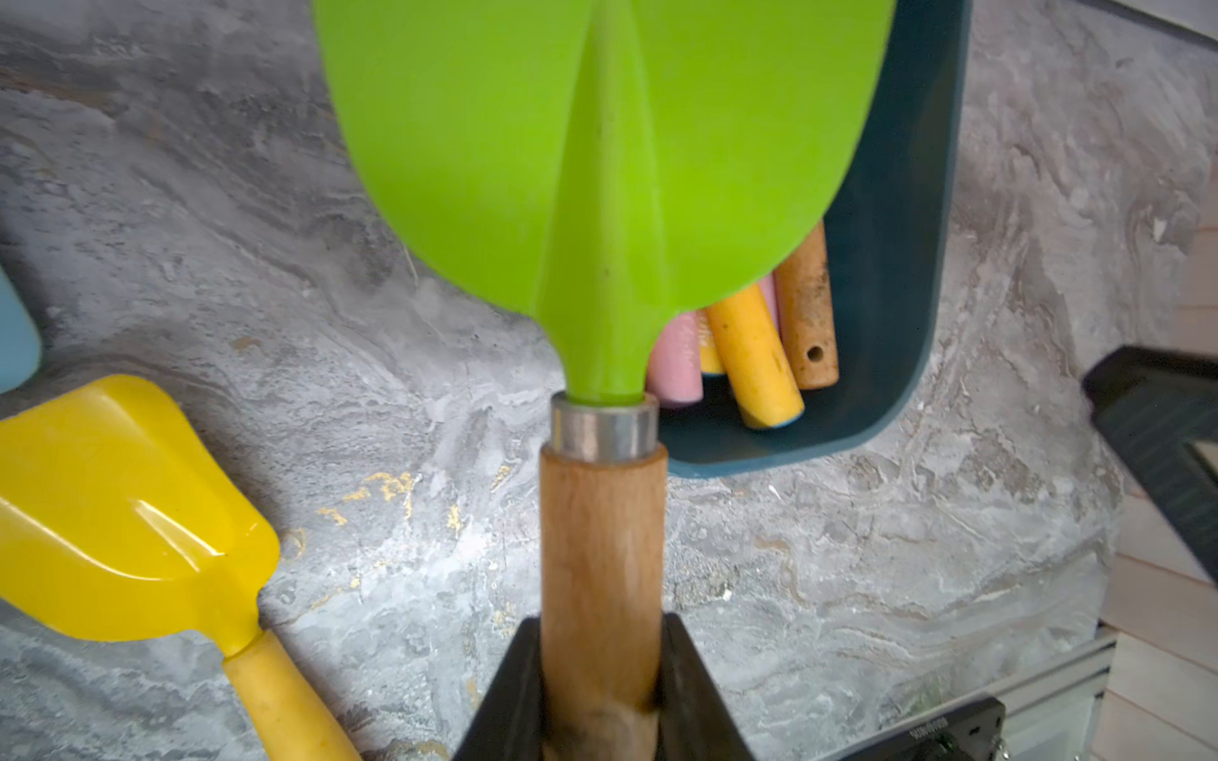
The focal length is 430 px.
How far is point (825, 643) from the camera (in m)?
0.296
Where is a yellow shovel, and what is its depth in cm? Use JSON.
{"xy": [137, 548], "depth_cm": 14.2}
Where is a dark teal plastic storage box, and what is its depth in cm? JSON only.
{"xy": [885, 217], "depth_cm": 18.5}
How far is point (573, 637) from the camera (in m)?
0.067
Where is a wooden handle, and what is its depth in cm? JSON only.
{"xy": [602, 503], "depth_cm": 6.4}
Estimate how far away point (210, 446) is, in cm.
15.7
